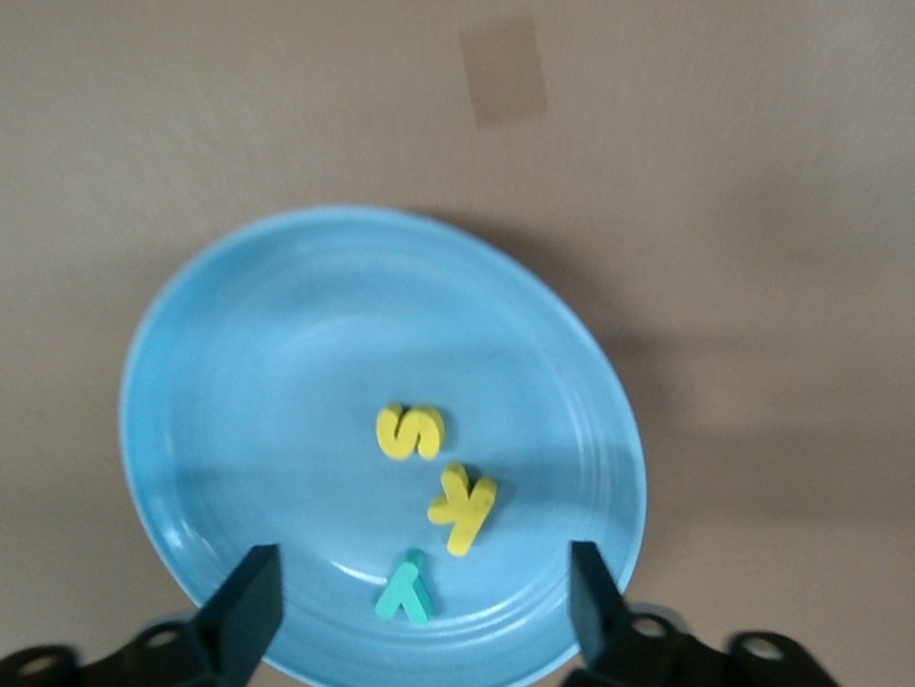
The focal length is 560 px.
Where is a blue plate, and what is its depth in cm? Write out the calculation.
Pixel: (258, 358)
Opposite edges: (122, 447), (641, 447)
Span in the image = 641 - 122 = 519 px
Real span ≈ 19.3 cm
Distance from the camera = focal length * real span / span in the image = 560 * 19.3 / 519 = 20.8 cm
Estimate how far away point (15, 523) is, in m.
0.277
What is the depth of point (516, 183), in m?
0.186
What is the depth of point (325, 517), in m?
0.230
